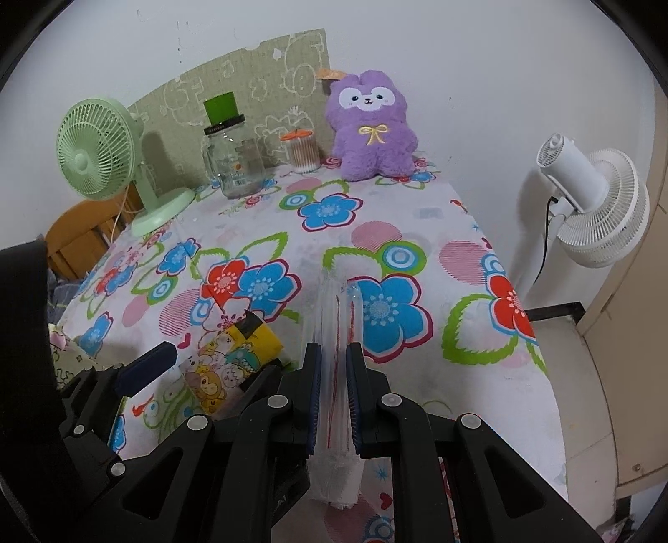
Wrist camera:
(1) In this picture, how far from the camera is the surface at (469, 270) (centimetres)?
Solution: 21.2
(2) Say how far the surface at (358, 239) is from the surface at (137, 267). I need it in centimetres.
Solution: 34.5
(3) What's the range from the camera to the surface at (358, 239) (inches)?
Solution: 10.5
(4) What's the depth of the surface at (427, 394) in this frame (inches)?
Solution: 5.7
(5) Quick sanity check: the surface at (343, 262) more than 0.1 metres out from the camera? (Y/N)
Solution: Y
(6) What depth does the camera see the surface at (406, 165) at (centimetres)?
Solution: 35.1
